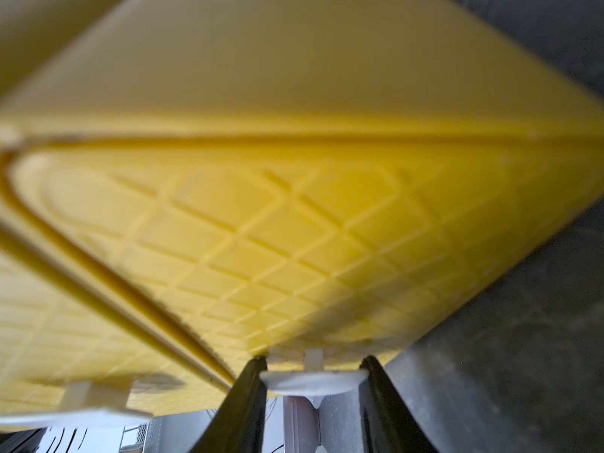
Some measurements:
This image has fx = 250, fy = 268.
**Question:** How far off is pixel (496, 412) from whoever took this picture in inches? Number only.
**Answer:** 2.3

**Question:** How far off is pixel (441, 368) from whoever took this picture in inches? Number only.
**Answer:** 3.2

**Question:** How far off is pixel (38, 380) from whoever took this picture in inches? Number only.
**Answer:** 3.5

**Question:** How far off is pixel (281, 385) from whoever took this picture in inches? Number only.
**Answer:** 3.3

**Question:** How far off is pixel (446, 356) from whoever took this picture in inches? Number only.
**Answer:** 3.1

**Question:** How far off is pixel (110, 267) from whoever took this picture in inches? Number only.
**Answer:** 2.0

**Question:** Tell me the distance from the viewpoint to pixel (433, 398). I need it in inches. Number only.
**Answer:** 3.4

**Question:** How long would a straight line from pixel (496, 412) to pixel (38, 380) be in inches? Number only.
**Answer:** 5.5

